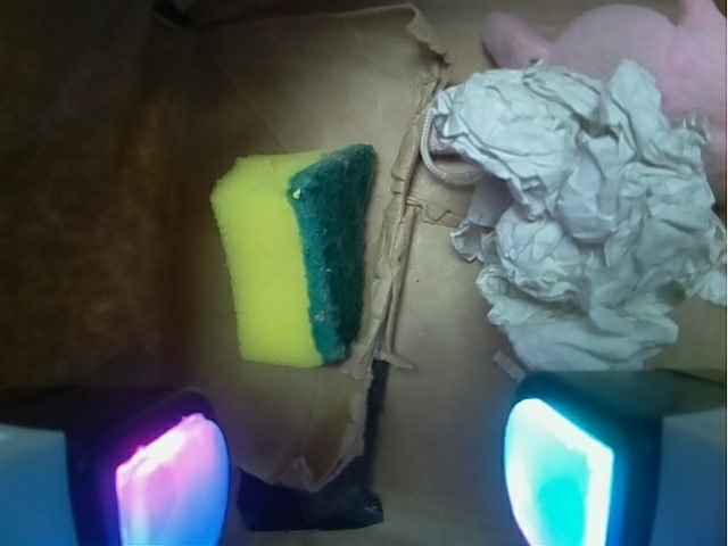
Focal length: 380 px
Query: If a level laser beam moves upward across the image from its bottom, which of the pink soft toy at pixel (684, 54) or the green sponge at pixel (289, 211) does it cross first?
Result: the green sponge
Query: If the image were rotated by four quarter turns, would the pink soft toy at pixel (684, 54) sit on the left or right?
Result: right
